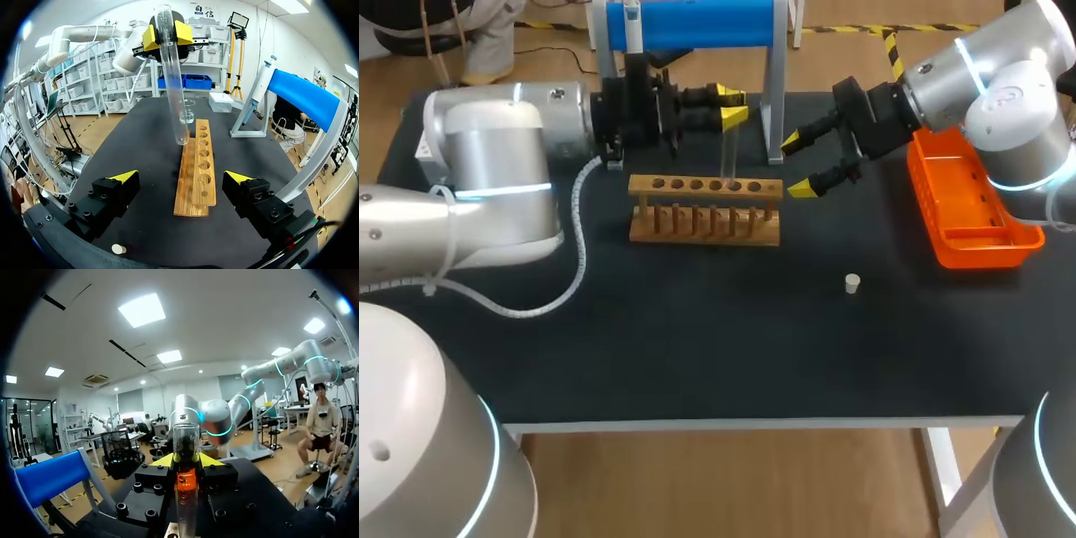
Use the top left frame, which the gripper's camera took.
distance camera the test tube @ (171, 73)
Measure in cm. Round it.
The test tube @ (171, 73) sits about 12 centimeters away.
How far from the camera would you say the wooden rack @ (197, 169) is (cm)? Round it.
About 19 centimeters from the camera.
Distance from pixel (256, 57) to the test tube @ (171, 73) (cm)? Round it.
It's about 266 centimeters.
Is pixel (278, 106) less than 82 centimeters away from where the picture was taken? Write 1 for yes and 0 for no.
0
Estimate the camera's range to pixel (91, 85). Measure in cm. Round it.
I'd estimate 173 centimeters.
Estimate how far from the lens pixel (273, 84) is. Measure in cm. Round it.
Depth: 22 centimeters.
camera to pixel (256, 57) distance pls
Measure in cm. Round it.
Depth: 172 centimeters.
What is the distance between the wooden rack @ (197, 169) and pixel (146, 171), measured point to point (cm)? Round it.
~16 centimeters
